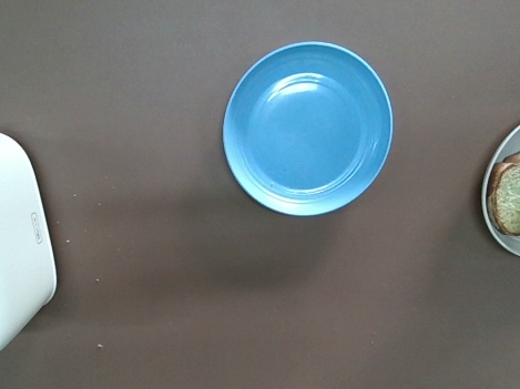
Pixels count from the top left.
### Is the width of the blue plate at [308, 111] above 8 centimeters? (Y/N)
Y

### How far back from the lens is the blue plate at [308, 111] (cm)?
Its depth is about 51.2 centimeters.

